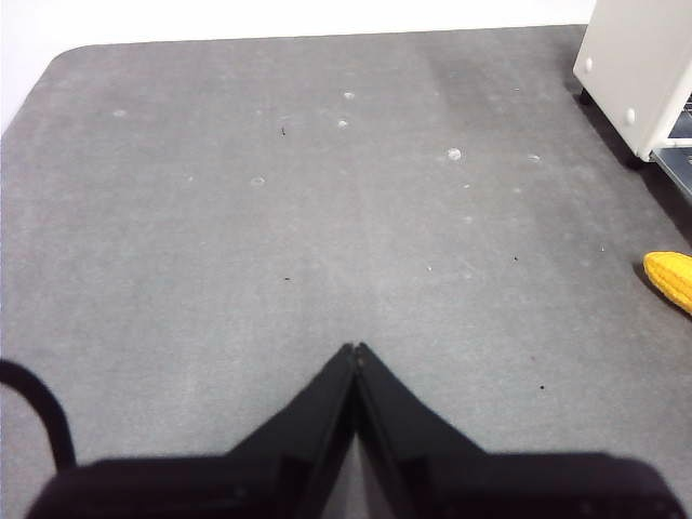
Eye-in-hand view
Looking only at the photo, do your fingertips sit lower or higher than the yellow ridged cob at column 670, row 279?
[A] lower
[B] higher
A
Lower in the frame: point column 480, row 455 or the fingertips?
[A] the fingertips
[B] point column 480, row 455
B
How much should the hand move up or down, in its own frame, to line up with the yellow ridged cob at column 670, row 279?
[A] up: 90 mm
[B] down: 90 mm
B
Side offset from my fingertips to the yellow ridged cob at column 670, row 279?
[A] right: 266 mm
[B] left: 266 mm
A
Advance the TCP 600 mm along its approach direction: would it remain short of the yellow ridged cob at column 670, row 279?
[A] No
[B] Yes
A
